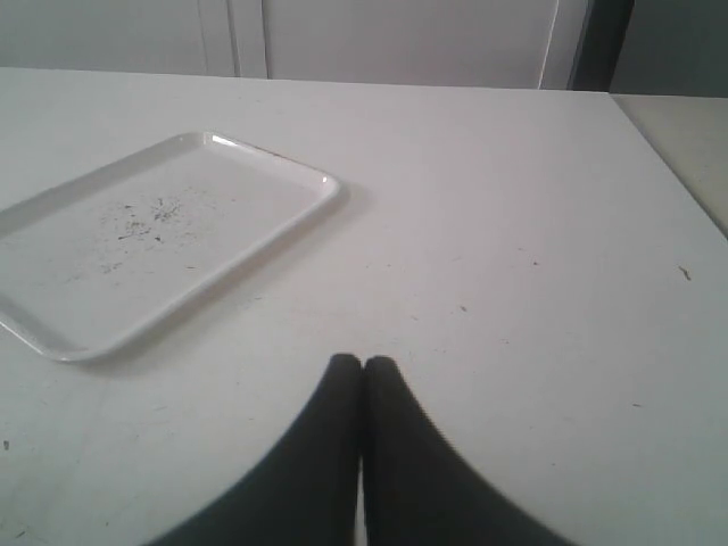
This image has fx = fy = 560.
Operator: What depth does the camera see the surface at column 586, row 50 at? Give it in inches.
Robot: 40.2 in
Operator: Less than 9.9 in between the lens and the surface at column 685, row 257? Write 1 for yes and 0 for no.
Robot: 0
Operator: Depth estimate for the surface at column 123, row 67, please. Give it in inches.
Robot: 45.6 in
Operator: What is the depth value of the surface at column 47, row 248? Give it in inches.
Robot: 16.0 in
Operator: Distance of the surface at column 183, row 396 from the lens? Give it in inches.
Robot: 12.1 in
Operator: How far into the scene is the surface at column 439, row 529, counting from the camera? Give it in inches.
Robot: 2.4 in
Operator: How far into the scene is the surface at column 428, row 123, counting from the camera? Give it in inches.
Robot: 23.9 in
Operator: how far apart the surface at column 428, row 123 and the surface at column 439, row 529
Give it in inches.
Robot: 22.6 in
